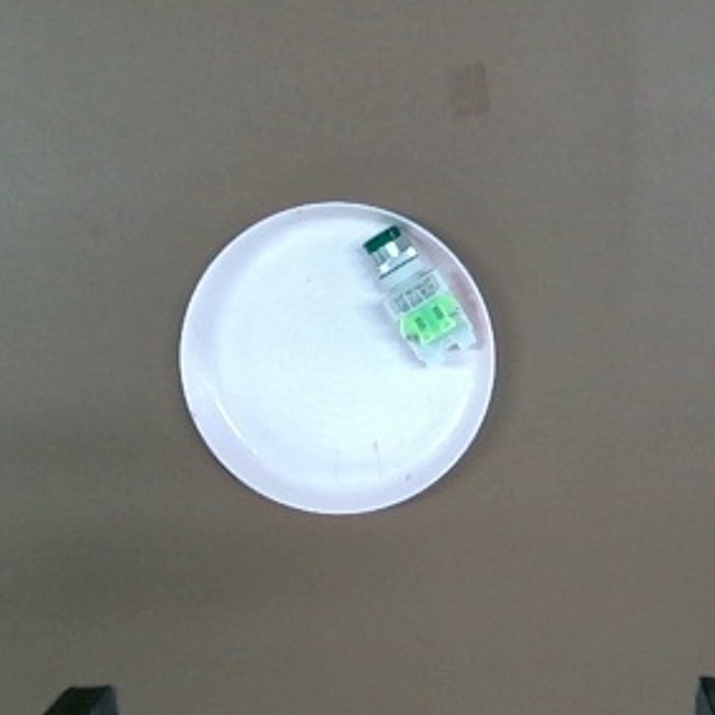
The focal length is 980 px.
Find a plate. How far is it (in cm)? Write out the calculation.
Position in the image: (313, 404)
Edges: (180, 357), (494, 357)
Apparent size = 494 - 180 = 314 px
Real size: about 18.6 cm
Depth = focal length * real size / apparent size = 980 * 18.6 / 314 = 58.1 cm
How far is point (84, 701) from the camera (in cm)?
14.4
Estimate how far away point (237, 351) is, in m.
0.587
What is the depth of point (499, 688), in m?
0.613
